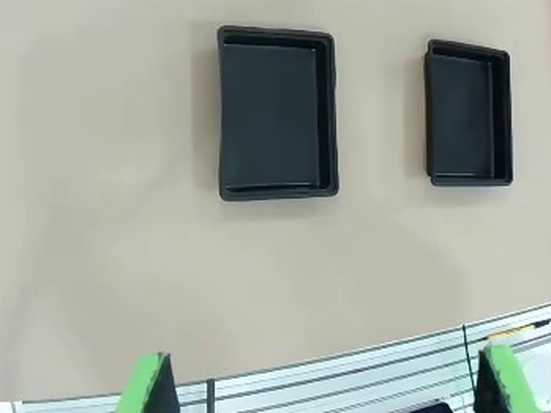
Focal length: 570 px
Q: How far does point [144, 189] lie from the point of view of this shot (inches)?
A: ~24.0 inches.
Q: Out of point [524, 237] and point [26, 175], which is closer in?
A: Point [26, 175].
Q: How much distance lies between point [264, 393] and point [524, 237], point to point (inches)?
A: ~17.7 inches.
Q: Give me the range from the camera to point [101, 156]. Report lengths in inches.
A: ~23.3 inches.
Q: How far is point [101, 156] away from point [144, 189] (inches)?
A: ~2.3 inches.
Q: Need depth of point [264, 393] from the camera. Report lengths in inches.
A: ~32.2 inches.
